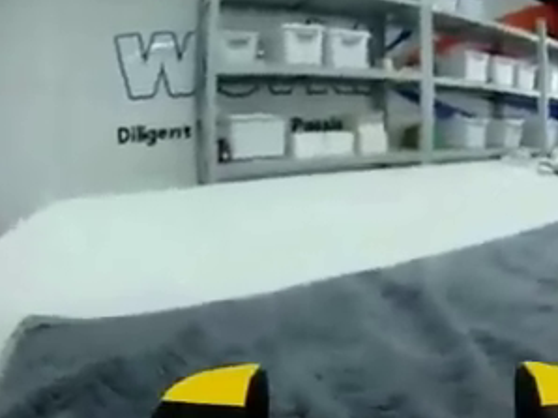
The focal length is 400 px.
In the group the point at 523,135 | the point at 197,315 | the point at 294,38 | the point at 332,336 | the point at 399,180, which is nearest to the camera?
the point at 332,336

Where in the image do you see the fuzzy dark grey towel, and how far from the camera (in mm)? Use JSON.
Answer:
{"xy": [401, 310], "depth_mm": 302}

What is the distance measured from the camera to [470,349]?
8.99 inches

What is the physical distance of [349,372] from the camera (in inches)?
8.99

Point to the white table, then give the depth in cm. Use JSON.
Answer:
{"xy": [176, 244], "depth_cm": 54.8}

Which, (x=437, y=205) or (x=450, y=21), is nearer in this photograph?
(x=437, y=205)

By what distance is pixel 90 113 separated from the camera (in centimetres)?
248.6

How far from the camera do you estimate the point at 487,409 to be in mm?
169

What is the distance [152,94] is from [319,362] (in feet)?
8.78

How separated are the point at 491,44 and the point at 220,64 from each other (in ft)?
9.12

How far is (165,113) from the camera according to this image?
8.692 feet

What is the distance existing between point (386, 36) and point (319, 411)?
3.32m

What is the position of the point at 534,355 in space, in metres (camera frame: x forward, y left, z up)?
(0.205, -0.158, -0.099)

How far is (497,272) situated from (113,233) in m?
0.58

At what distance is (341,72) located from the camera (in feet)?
7.59

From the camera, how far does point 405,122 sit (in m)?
3.23

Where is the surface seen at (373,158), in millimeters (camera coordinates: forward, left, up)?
(2647, -642, 348)

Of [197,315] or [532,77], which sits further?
[532,77]

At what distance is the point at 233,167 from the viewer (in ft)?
7.91
